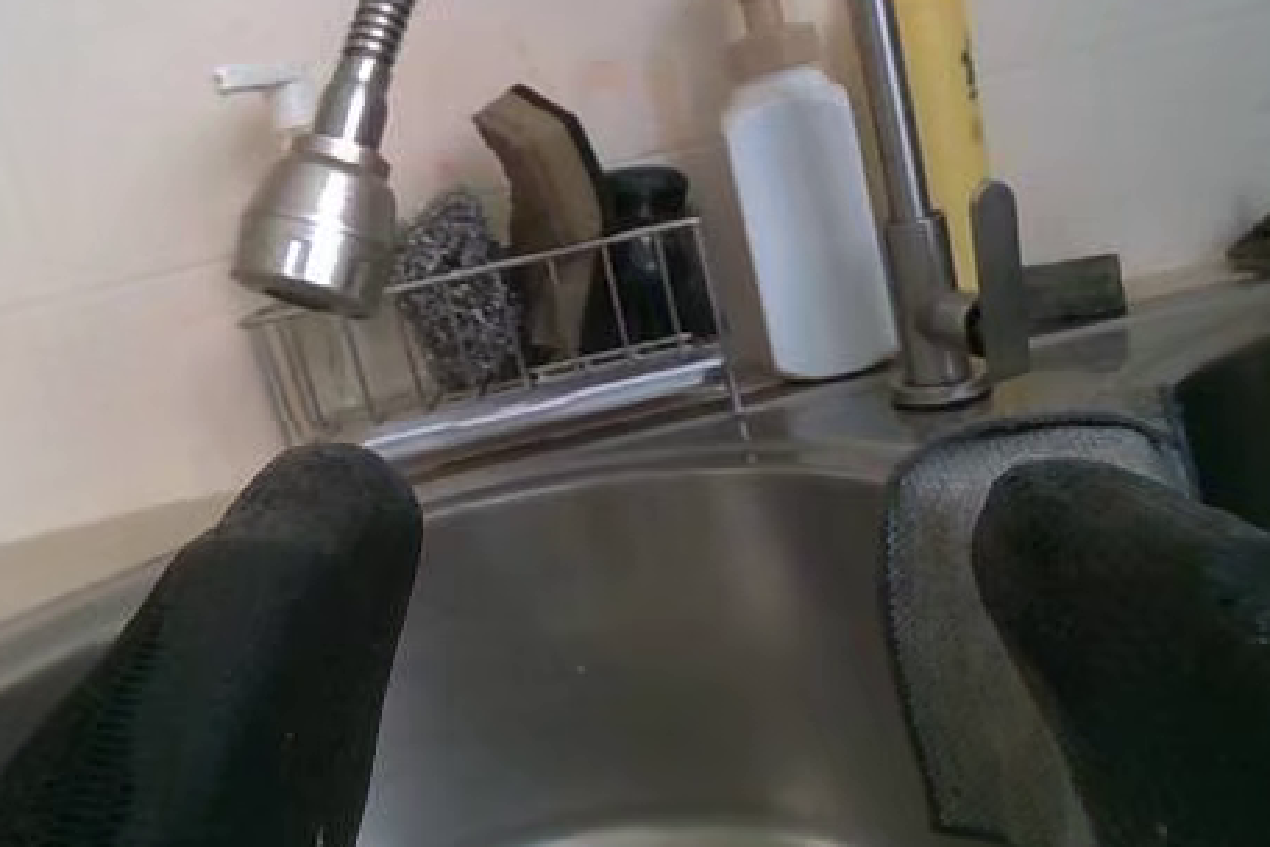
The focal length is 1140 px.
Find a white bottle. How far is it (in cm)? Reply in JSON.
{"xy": [789, 118], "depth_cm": 47.3}
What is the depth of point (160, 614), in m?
0.07
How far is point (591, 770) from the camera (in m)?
0.47
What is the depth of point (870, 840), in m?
0.42
